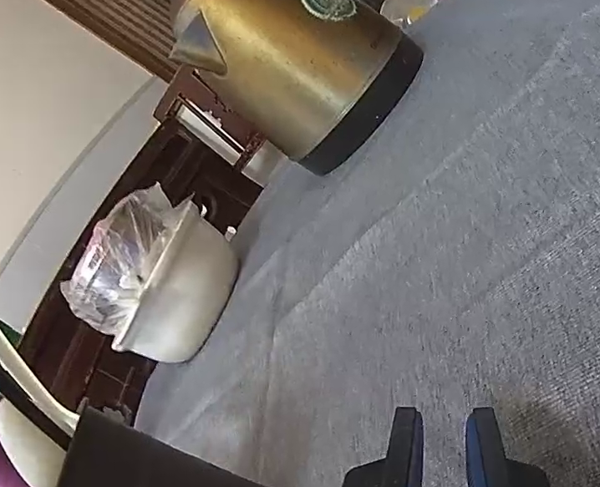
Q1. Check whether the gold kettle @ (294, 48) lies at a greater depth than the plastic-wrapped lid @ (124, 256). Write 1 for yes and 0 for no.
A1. 0

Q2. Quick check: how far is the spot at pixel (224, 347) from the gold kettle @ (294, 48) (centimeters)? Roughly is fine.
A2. 25 centimeters

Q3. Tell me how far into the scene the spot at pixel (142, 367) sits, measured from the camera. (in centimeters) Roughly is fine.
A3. 73 centimeters

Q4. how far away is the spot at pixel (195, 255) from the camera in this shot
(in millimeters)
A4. 511 millimeters

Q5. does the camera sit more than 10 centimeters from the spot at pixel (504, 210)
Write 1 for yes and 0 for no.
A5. 1

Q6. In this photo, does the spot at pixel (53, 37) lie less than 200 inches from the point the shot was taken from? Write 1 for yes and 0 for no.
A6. 1

